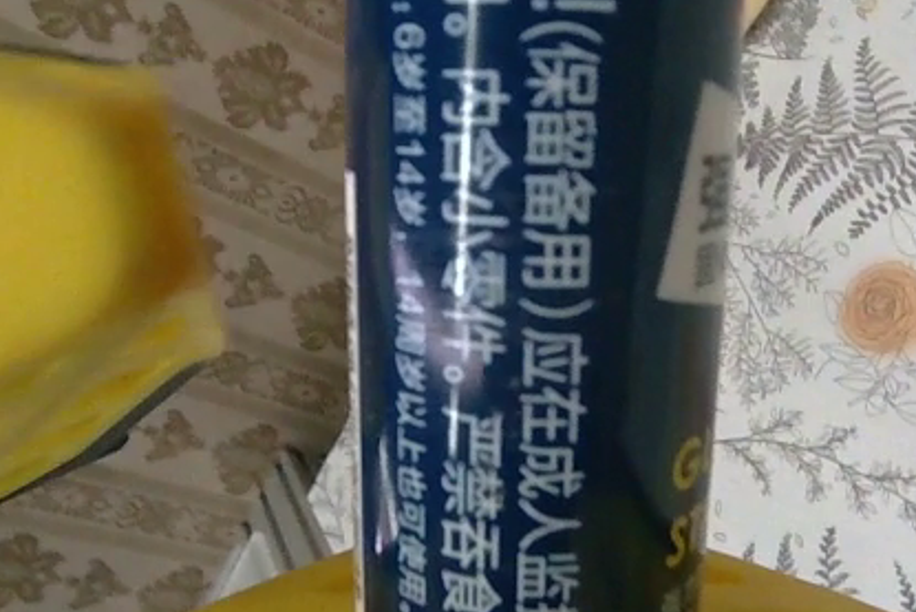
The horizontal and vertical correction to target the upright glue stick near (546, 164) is 0.000 m to the right and 0.057 m up.
